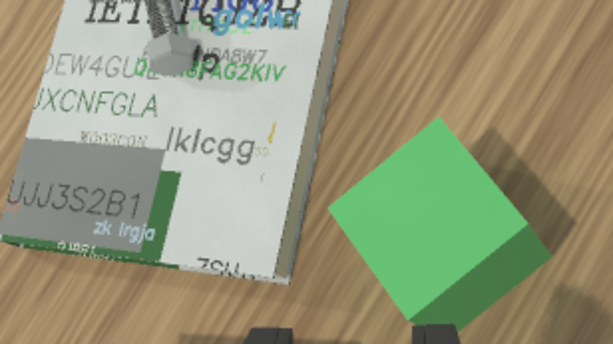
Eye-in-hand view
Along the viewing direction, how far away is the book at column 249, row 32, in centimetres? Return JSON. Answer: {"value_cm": 34.9}
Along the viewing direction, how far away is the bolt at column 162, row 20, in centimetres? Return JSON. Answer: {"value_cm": 35.2}
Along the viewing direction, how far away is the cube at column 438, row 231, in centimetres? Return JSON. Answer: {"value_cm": 26.2}
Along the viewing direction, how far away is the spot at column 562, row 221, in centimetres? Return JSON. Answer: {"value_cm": 29.2}
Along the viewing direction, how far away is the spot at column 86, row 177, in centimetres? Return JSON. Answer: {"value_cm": 35.9}
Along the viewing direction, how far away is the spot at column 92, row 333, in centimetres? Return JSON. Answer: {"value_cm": 35.3}
